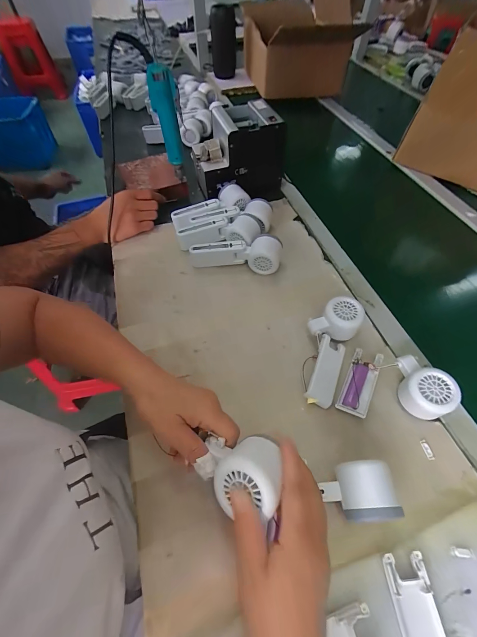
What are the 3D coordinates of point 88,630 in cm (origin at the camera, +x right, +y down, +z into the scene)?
(-9.4, 19.5, 17.3)

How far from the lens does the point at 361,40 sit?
1104 mm

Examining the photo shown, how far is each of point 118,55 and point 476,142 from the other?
1.347 meters

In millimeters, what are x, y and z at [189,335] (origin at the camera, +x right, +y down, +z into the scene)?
(-81, 29, 455)

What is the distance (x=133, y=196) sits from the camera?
563mm

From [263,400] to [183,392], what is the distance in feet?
0.502

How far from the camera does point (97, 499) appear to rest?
0.769 feet

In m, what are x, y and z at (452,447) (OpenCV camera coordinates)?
(0.273, 0.165, 0.353)

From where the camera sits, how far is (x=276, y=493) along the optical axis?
0.223m

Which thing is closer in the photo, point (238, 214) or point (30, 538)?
point (30, 538)

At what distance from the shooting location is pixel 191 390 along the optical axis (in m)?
0.286

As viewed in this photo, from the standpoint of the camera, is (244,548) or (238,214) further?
(238,214)

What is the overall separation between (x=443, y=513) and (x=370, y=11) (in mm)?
1643

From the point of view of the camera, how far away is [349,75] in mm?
1130

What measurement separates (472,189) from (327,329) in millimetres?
578

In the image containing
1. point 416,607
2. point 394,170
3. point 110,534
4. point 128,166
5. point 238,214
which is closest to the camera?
point 110,534

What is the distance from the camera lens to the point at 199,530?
0.308 m

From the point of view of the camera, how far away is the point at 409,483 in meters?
0.334

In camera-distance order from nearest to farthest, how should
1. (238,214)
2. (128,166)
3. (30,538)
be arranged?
(30,538), (238,214), (128,166)

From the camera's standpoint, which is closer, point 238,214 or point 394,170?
point 238,214

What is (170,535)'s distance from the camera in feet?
1.009

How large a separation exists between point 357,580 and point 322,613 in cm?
14.8
